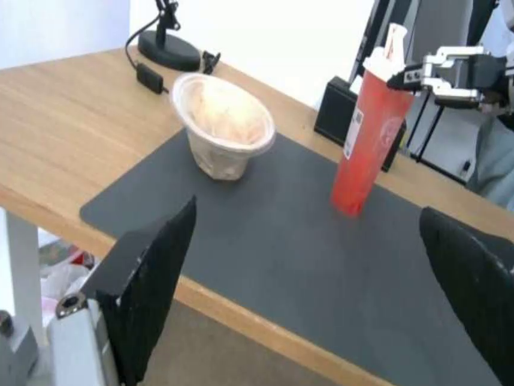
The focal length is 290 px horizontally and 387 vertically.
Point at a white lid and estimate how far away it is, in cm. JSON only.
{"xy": [376, 62], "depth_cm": 39.3}
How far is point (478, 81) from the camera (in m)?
0.319
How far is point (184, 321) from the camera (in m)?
1.243
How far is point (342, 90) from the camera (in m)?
0.675
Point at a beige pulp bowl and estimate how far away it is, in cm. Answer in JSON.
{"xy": [226, 129], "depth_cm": 48.5}
